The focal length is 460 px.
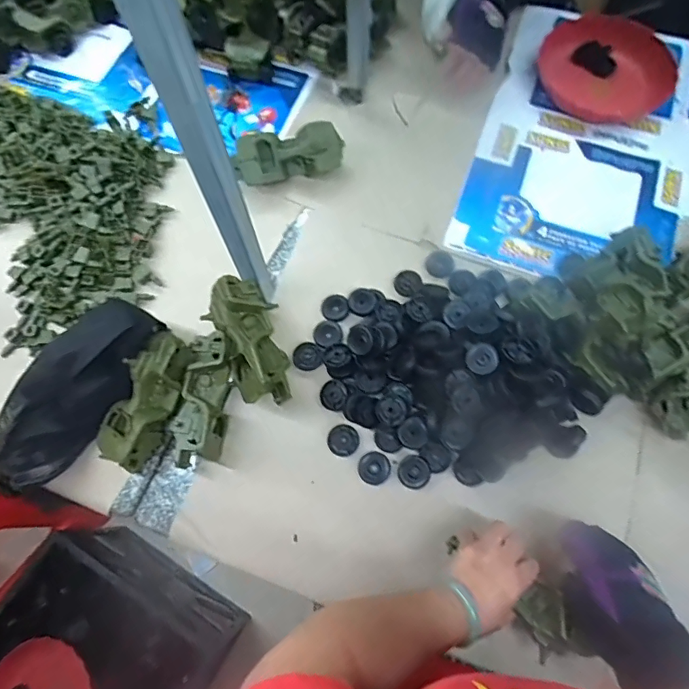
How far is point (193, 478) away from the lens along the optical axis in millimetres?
636

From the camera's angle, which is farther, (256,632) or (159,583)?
(256,632)

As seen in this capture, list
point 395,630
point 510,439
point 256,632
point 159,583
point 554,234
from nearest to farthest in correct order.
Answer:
point 395,630, point 510,439, point 554,234, point 159,583, point 256,632

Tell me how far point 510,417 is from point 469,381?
0.073 meters

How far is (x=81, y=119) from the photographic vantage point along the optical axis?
0.835 m

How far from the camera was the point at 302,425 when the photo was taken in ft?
2.144

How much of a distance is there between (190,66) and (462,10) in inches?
26.01

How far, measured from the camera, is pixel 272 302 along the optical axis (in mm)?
715

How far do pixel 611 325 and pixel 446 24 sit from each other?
635 mm

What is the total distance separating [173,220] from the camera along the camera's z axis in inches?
30.48

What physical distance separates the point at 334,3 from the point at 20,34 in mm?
633

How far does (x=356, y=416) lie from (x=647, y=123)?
0.794 metres

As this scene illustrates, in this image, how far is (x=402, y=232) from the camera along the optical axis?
0.773m

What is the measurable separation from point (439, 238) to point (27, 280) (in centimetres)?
66.7

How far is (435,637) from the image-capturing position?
432mm

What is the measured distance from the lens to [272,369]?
0.596m

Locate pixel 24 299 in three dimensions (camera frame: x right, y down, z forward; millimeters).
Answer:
(-501, -71, 713)

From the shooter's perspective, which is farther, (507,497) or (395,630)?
(507,497)

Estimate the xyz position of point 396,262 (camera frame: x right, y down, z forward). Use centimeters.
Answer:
(8.7, -13.7, 76.2)

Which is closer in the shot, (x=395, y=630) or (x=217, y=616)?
(x=395, y=630)

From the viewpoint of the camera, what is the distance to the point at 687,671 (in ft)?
1.326

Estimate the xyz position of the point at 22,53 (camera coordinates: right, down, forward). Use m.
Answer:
(-0.656, -0.592, 0.925)

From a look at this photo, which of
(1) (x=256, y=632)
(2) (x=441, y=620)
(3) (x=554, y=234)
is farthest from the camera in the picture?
(1) (x=256, y=632)
